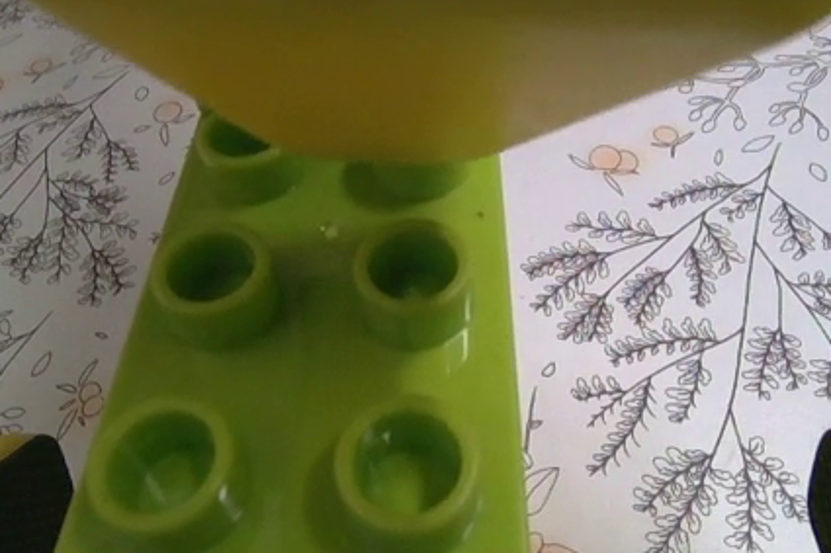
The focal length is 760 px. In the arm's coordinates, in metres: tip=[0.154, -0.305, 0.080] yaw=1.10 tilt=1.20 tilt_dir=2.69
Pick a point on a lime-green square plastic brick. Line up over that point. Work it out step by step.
Lime-green square plastic brick: at (306, 479)
Spot straight below the gripper: (437, 467)
Gap right in the picture ~ -0.008 m
Gap up in the picture ~ -0.017 m
Picture right, in the arm's axes = (cos(yaw), sin(yaw)) = (cos(1.10), sin(1.10)) = (0.454, 0.891)
Picture up, in the arm's axes = (-sin(yaw), cos(yaw)) = (-0.891, 0.454)
Move = gap right * picture right + gap up * picture up = -0.008 * (0.454, 0.891) + (-0.017) * (-0.891, 0.454) = (0.012, -0.015) m
Target = tip + move = (0.154, -0.305) + (0.012, -0.015) = (0.166, -0.320) m
Length of the move = sqrt(0.012**2 + (-0.015)**2) = 0.019 m
Lined up before the move (within 0.02 m)? 0.019 < 0.02, so yes
